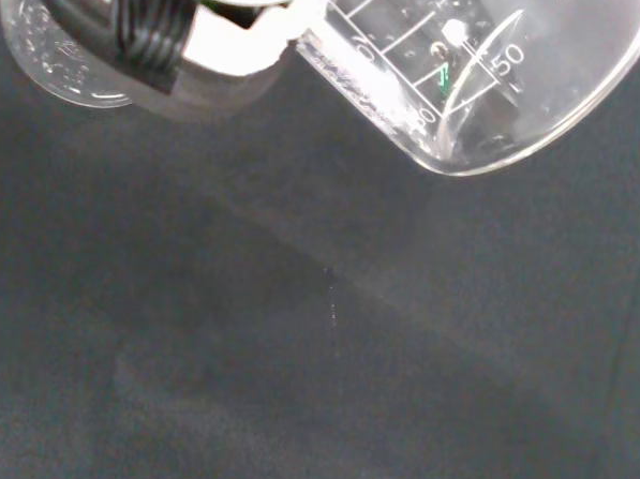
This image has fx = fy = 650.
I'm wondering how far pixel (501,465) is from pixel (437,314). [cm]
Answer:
7.5 cm
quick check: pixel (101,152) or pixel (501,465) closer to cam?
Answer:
pixel (101,152)
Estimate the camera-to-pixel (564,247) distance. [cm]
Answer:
34.1 cm
